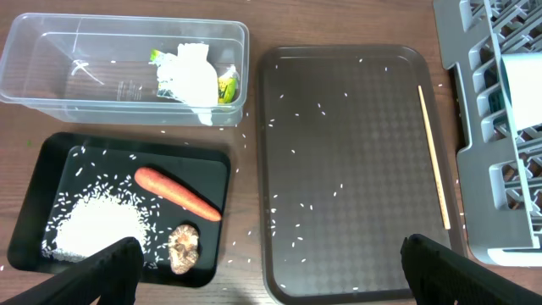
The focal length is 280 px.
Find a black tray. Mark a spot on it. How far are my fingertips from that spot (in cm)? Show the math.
Where the fingertips would meet: pixel (270, 250), depth ≈ 9.5 cm
Black tray: pixel (340, 108), depth ≈ 46.1 cm
Forward = object depth − fingertip depth = 46.1 − 9.5 = 36.6 cm
Right of the fingertips ≈ 11.3 cm
Down from the fingertips ≈ -10.7 cm
Distance = √(forward² + right² + down²) = √(36.6² + 11.3² + (-10.7)²) = 39.8 cm
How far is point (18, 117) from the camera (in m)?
0.44
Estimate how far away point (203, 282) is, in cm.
38.5
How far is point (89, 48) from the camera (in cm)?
44.0
